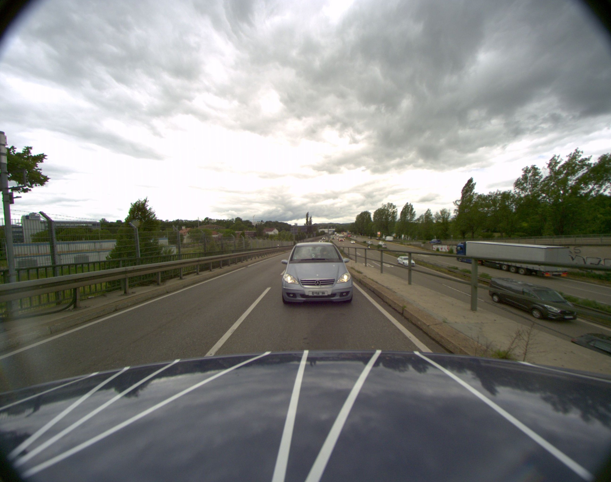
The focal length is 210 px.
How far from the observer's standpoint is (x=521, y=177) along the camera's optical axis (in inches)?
1882

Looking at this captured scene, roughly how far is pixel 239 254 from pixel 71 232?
12447 mm

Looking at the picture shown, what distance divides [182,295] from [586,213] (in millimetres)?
61755

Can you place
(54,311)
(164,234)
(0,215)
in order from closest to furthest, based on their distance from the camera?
(0,215)
(54,311)
(164,234)

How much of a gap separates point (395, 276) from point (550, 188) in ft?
143

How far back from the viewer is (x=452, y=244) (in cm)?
5315

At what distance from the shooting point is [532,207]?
144 ft

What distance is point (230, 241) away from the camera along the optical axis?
55.4ft

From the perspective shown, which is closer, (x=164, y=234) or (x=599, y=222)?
(x=164, y=234)

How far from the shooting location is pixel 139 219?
428 inches

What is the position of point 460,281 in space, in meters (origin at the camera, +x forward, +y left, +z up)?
(25.73, -18.45, -4.61)

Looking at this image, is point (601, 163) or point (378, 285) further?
point (601, 163)

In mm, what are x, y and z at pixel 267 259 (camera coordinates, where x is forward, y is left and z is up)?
(22840, 4147, -1694)

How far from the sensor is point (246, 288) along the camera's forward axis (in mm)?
8138

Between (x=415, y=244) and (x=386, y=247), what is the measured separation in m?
12.1

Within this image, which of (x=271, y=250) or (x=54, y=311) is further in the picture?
(x=271, y=250)

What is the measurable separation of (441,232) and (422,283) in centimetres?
6629

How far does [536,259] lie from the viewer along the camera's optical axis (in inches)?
1067

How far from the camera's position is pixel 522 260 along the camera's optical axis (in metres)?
29.0

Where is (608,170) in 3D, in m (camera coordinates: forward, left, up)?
(38.40, -54.12, 13.03)

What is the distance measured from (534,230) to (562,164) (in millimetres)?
15251

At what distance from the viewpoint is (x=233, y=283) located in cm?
926

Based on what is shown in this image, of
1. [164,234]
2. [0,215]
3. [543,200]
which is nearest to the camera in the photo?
[0,215]
